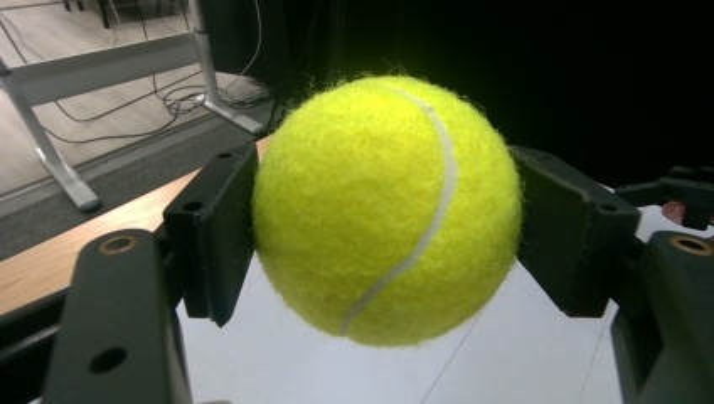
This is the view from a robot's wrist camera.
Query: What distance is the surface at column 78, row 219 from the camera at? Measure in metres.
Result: 1.32 meters
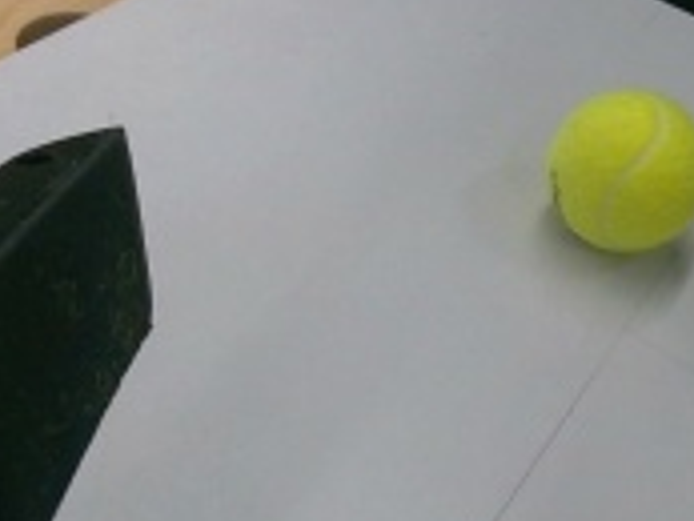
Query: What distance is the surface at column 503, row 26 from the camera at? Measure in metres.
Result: 0.48 meters
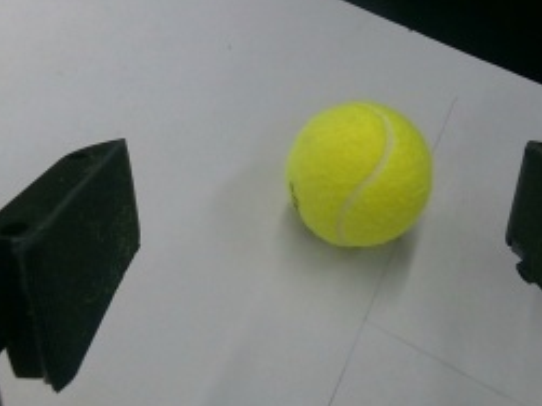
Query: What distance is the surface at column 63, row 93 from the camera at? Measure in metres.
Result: 0.27 meters
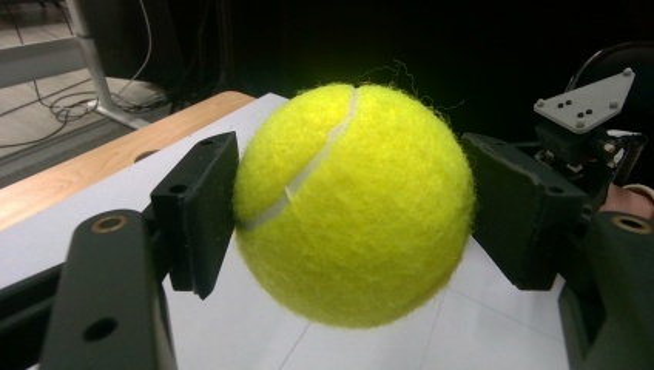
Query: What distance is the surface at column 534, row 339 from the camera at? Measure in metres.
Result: 0.29 meters
